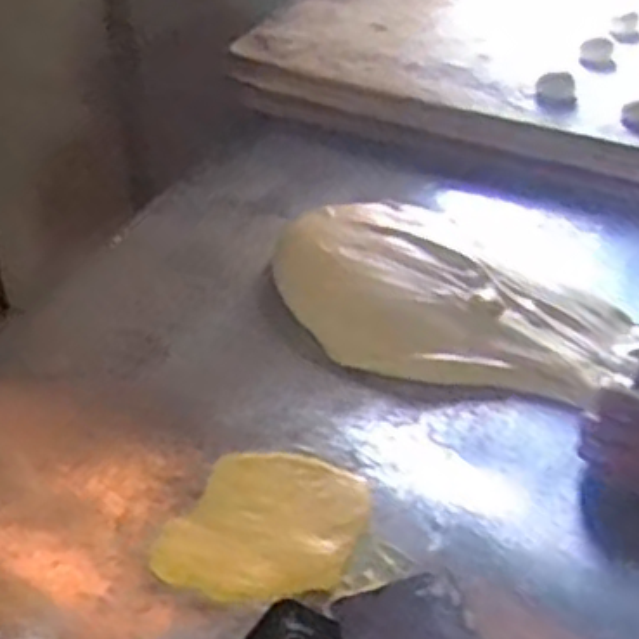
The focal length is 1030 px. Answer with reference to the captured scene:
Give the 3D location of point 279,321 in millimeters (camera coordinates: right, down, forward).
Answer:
(-36, 2, 932)

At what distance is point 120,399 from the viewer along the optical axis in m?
0.866

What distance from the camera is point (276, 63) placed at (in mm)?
1247

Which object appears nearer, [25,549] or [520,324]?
[25,549]

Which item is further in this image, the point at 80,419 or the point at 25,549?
the point at 80,419

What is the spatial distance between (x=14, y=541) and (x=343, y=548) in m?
0.237

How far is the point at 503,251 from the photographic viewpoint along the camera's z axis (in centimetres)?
96.3

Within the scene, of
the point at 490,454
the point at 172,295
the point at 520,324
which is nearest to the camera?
the point at 490,454

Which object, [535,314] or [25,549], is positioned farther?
[535,314]

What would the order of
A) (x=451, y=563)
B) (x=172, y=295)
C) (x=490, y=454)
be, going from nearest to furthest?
(x=451, y=563) < (x=490, y=454) < (x=172, y=295)

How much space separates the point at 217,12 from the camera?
5.374ft

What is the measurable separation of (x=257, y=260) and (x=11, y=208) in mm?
1249

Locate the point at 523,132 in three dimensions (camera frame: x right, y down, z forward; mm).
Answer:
(229, -209, 1147)

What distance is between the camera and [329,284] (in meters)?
0.925

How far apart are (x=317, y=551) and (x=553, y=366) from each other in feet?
0.888

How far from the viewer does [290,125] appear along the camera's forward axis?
1.285 meters

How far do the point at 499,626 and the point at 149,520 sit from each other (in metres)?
0.260

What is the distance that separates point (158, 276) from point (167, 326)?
4.09 inches

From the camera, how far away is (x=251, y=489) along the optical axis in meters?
0.764

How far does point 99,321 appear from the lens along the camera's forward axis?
0.959m

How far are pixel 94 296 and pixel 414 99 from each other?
0.439m

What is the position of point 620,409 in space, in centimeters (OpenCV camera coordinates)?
(22.6, 6.7, 75.9)

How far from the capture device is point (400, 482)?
0.770 metres
